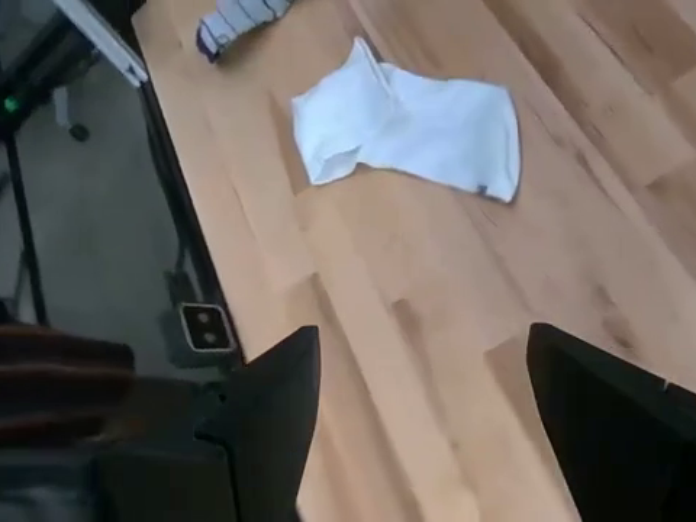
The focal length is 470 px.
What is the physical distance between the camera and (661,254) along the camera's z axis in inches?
10.40

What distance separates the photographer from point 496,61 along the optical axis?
0.336m

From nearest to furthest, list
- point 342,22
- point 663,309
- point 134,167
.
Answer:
point 663,309 → point 342,22 → point 134,167

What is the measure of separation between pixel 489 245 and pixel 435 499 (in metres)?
0.173

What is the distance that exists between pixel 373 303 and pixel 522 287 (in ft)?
0.357

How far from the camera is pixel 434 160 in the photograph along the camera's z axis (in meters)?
0.341

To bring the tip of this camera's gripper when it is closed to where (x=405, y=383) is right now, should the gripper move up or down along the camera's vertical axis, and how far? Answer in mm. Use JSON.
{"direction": "down", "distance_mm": 67}

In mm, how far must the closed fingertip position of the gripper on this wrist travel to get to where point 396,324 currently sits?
234

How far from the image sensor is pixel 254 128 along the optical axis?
0.439 meters

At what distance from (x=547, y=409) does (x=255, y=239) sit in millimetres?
348

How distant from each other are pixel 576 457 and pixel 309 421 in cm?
5.0

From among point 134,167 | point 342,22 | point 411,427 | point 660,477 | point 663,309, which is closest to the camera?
point 660,477

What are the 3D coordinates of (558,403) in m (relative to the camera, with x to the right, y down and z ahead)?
(0.041, 0.027, 0.087)

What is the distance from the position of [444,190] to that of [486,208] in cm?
3.4

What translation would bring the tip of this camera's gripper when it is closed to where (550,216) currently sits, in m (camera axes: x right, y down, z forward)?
(0.113, -0.048, 0.191)

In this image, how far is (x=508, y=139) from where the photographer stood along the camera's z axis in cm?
31.8

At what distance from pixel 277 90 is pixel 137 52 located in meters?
0.223

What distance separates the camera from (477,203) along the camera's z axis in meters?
0.325

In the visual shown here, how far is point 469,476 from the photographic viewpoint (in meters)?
0.298

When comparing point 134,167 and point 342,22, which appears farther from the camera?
point 134,167

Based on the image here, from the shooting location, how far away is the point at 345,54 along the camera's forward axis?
0.403 m

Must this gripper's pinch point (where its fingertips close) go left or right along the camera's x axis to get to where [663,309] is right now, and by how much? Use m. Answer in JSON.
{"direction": "right", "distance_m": 0.164}

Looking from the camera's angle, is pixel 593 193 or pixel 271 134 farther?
pixel 271 134

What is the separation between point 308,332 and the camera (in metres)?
0.102

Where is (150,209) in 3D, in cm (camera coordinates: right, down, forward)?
(-21.7, -5.7, 53.9)

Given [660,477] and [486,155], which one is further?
[486,155]

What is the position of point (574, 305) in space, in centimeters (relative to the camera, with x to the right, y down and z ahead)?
(14.2, 2.8, 28.3)
